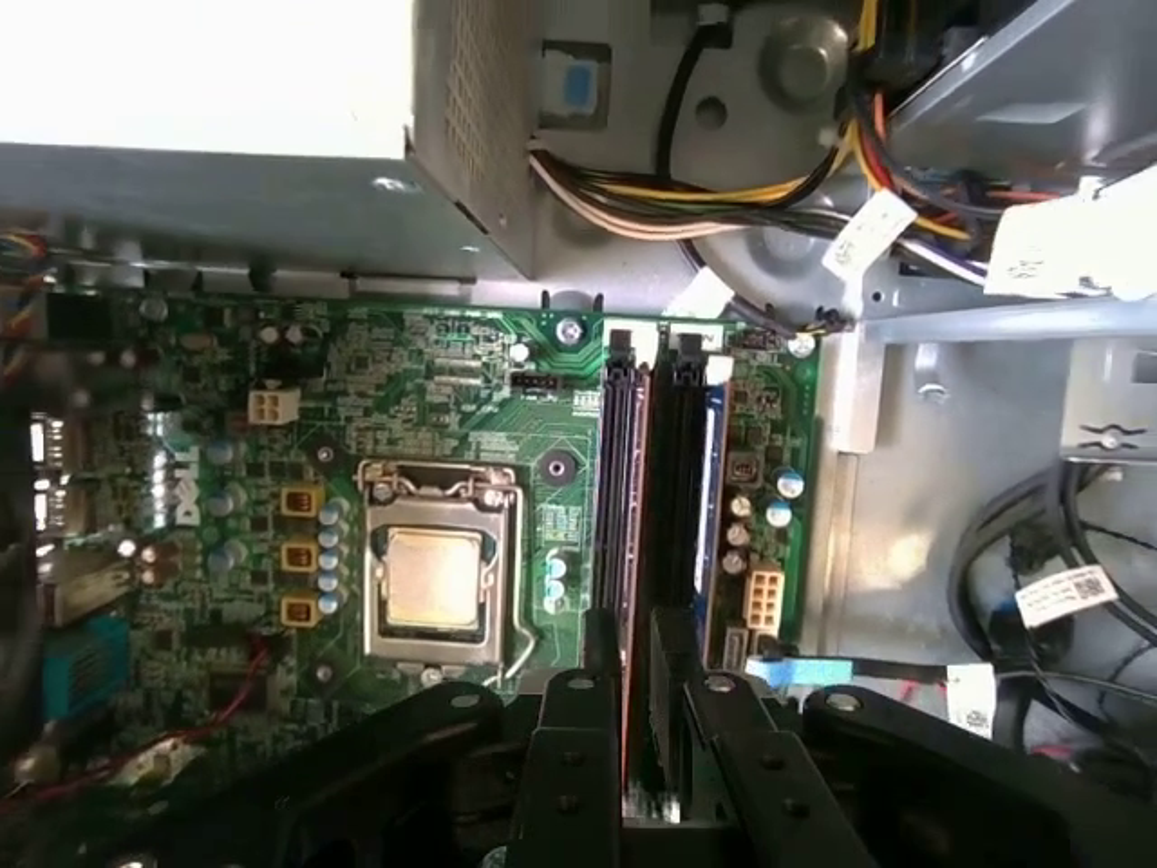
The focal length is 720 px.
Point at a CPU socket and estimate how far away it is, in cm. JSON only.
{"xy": [443, 523], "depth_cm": 22.7}
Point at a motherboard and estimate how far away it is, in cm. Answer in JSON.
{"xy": [338, 507], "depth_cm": 22.9}
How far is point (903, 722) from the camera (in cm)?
10.1
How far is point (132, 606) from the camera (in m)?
0.24
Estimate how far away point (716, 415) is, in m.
0.20
